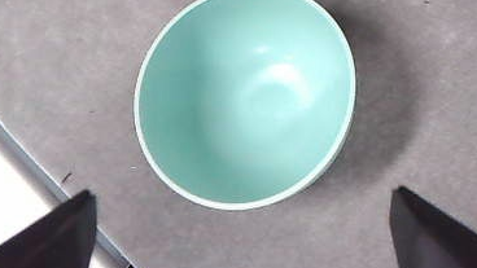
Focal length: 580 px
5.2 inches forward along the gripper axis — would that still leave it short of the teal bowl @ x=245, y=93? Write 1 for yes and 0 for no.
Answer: 1
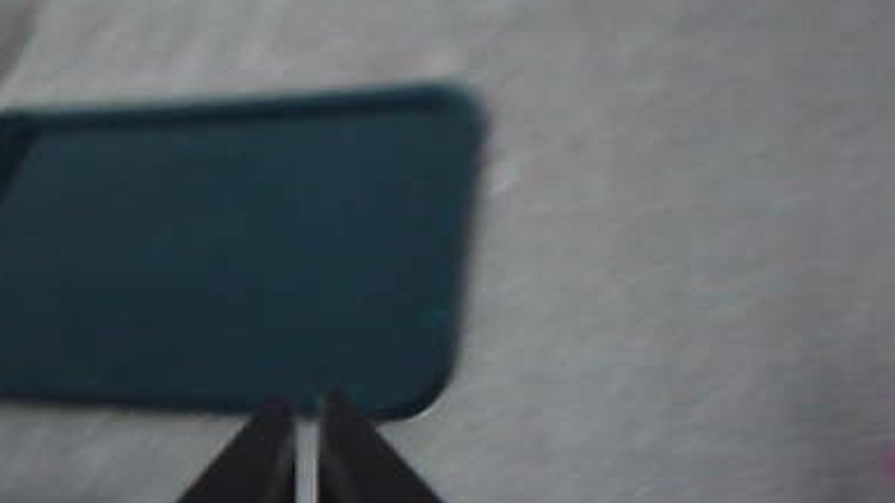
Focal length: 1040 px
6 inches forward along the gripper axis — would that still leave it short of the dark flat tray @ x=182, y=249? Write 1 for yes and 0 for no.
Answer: 1
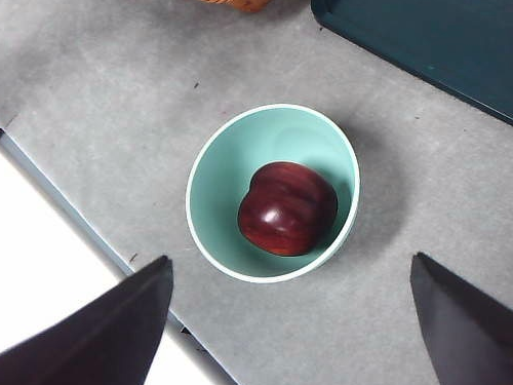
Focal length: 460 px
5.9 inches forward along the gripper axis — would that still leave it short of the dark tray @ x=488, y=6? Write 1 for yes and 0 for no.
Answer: 1
